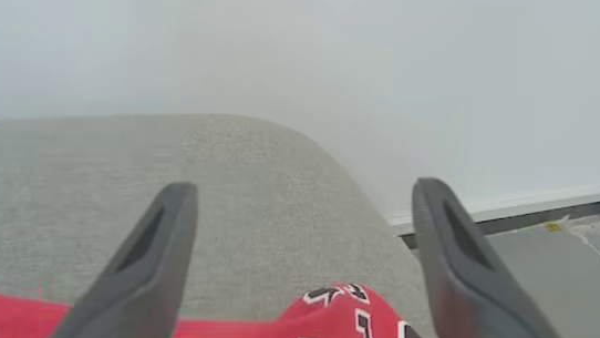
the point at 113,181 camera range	32.2 centimeters
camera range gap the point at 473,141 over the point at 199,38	20.5 centimeters
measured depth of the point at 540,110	70.6 centimeters
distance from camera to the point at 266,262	28.8 centimeters
